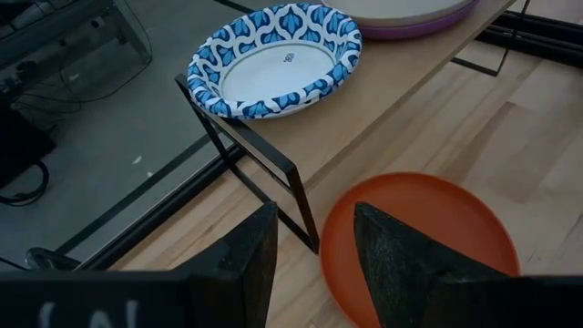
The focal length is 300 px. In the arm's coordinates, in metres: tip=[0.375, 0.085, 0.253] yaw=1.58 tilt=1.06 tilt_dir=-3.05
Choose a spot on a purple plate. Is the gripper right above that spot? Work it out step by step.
Purple plate: pixel (428, 26)
Going straight down, the gripper lands: below the image
Gap right in the image ~ 0.125 m
Gap up in the image ~ 0.260 m
Image right, in the arm's axes = (cos(yaw), sin(yaw)) = (cos(1.58), sin(1.58)) = (-0.009, 1.000)
Image up, in the arm's axes = (-sin(yaw), cos(yaw)) = (-1.000, -0.009)
Move = gap right * image right + gap up * image up = 0.125 * (-0.009, 1.000) + 0.260 * (-1.000, -0.009) = (-0.261, 0.123) m
Goal = tip + move = (0.375, 0.085) + (-0.261, 0.123) = (0.114, 0.208) m
Distance to move = sqrt((-0.261)**2 + 0.123**2) = 0.289 m
Lined up (within 0.02 m)? 0.289 >= 0.02, so no
